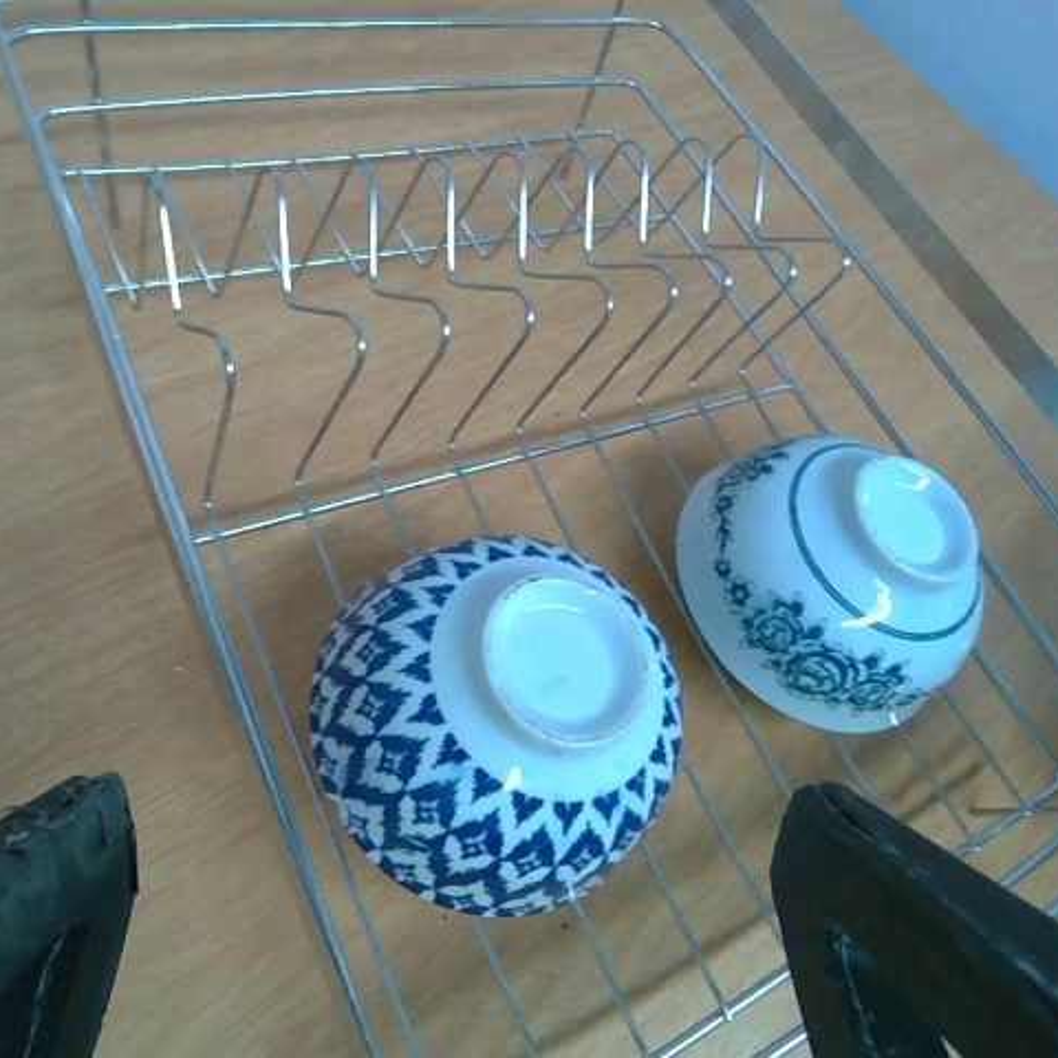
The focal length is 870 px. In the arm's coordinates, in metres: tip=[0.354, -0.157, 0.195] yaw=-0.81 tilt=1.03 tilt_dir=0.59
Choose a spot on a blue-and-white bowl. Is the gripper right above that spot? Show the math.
Blue-and-white bowl: at (494, 684)
Where the gripper would land: (278, 966)
Gap right in the image ≈ 0.039 m
Gap up in the image ≈ 0.058 m
Image right, in the arm's axes = (cos(yaw), sin(yaw)) = (cos(-0.81), sin(-0.81)) = (0.689, -0.724)
Image up, in the arm's axes = (-sin(yaw), cos(yaw)) = (0.724, 0.689)
Move = gap right × image right + gap up × image up = 0.039 × (0.689, -0.724) + 0.058 × (0.724, 0.689) = (0.069, 0.012) m
Goal = tip + move = (0.354, -0.157) + (0.069, 0.012) = (0.423, -0.145) m
Distance to move = √(0.069² + 0.012²) = 0.070 m
Lined up (within 0.02 m)? 0.070 ≥ 0.02, so no
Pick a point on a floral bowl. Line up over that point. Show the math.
Floral bowl: at (823, 549)
Where the gripper would land: (278, 966)
Gap right in the image ≈ 0.158 m
Gap up in the image ≈ 0.123 m
Image right, in the arm's axes = (cos(yaw), sin(yaw)) = (cos(-0.81), sin(-0.81)) = (0.689, -0.724)
Image up, in the arm's axes = (-sin(yaw), cos(yaw)) = (0.724, 0.689)
Move = gap right × image right + gap up × image up = 0.158 × (0.689, -0.724) + 0.123 × (0.724, 0.689) = (0.198, -0.030) m
Goal = tip + move = (0.354, -0.157) + (0.198, -0.030) = (0.552, -0.187) m
Distance to move = √(0.198² + (-0.030)²) = 0.200 m
Lined up already (within 0.02 m)? 0.200 ≥ 0.02, so no
